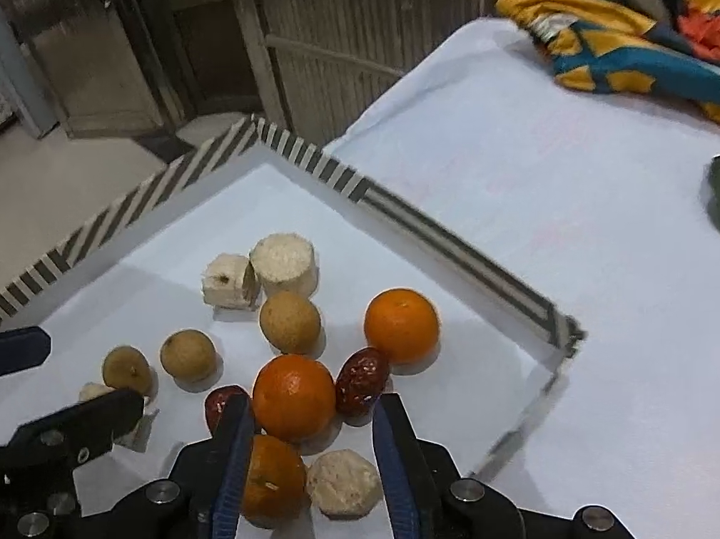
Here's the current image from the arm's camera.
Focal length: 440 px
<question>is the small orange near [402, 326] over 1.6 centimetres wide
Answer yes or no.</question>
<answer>yes</answer>
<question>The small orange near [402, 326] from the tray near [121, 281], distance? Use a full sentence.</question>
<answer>The straight-line distance between the small orange near [402, 326] and the tray near [121, 281] is 16.6 centimetres.</answer>
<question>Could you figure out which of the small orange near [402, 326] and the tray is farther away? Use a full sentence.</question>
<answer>Between the small orange near [402, 326] and the tray, the object deeper in the scene is the tray.</answer>
